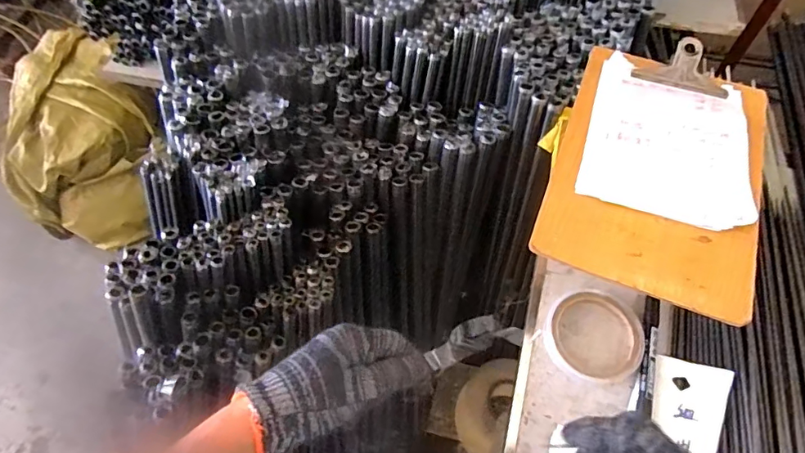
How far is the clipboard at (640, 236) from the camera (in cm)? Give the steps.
Edge pixels: (547, 184), (758, 249)
Actual span ≈ 22.3 cm
Span in the image = √((758 - 547)² + (249 - 184)²) = 221 px
Focal length ≈ 470 px
Distance = focal length · actual span / span in the image = 470 · 22.3 / 221 = 47.4 cm
